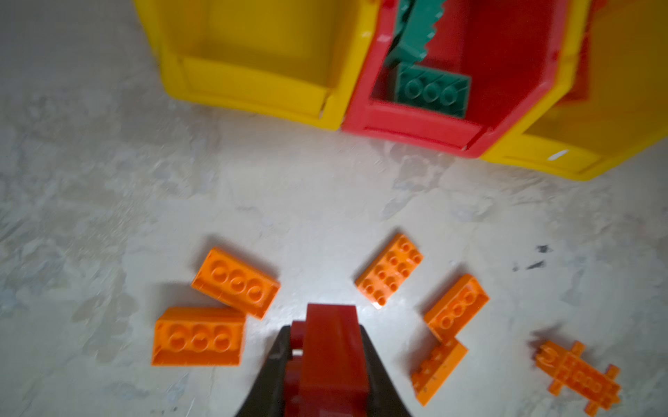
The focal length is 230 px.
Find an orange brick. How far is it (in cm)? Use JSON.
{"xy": [230, 281], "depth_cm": 19.1}
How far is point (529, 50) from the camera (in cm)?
15.6
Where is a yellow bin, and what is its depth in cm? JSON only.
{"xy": [270, 57], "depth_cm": 18.9}
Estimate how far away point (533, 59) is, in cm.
15.3
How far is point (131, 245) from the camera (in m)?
0.188
